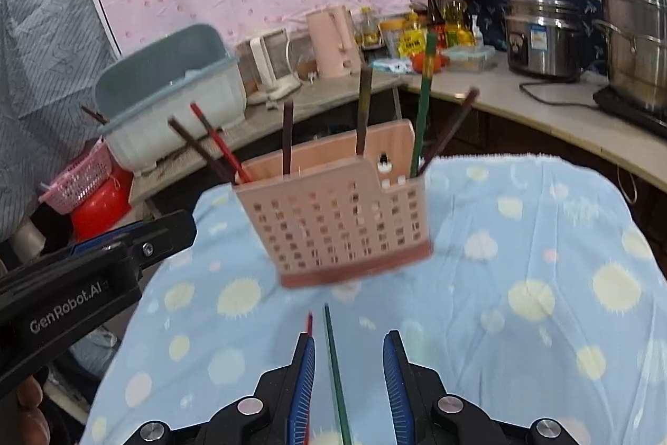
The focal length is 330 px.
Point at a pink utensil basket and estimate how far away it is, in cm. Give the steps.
Pixel: (339, 219)
Opposite edges: (255, 228), (424, 187)
Span in the image = √((424 - 255)² + (228 - 187)²) = 174 px
Actual span ≈ 17.9 cm
Distance = focal length × actual span / span in the image = 330 × 17.9 / 174 = 33.9 cm
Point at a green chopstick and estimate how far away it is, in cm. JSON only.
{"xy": [432, 37], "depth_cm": 20.8}
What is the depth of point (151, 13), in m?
0.635
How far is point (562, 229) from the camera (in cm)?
34.2
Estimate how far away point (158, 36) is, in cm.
69.5
